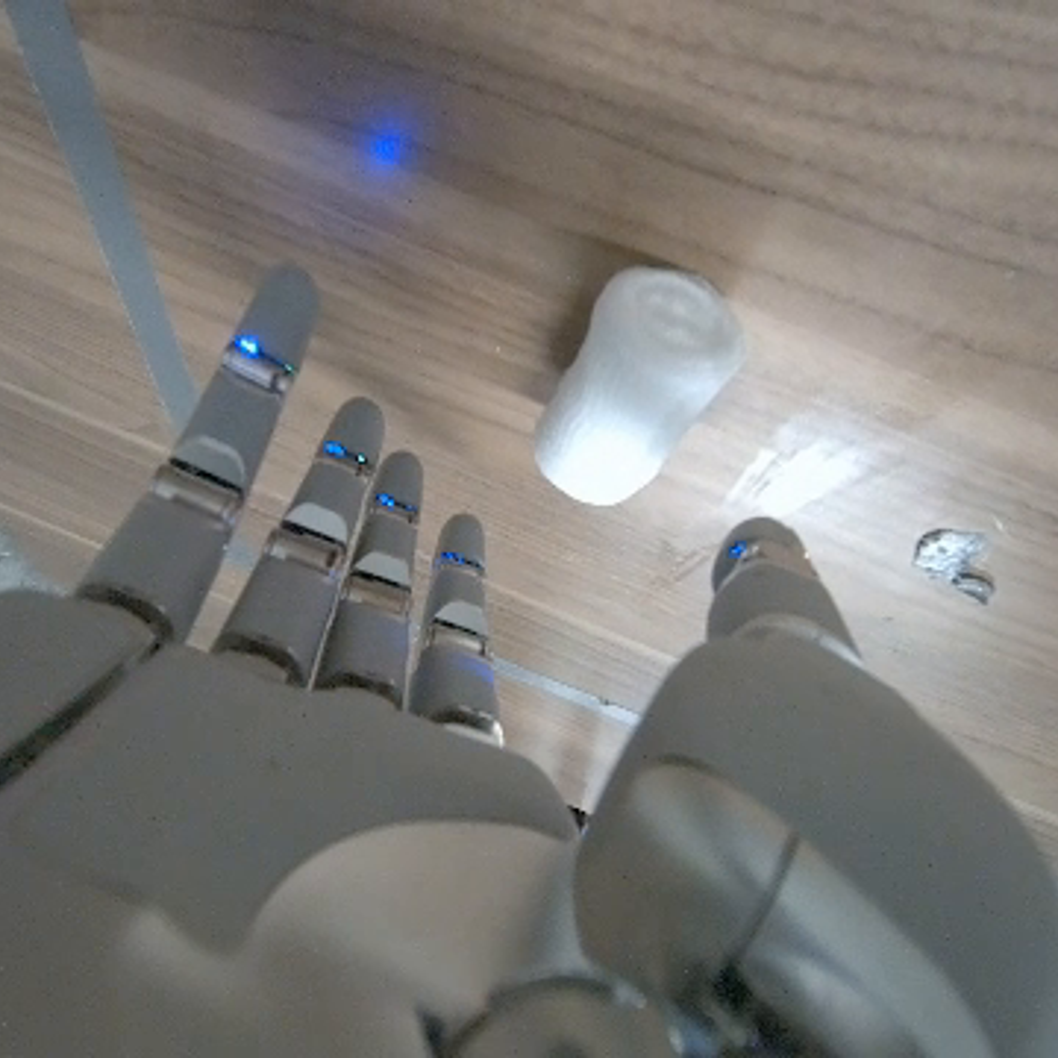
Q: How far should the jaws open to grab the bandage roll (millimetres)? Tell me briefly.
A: Around 30 mm across.
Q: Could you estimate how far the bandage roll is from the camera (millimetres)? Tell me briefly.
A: Roughly 138 mm.
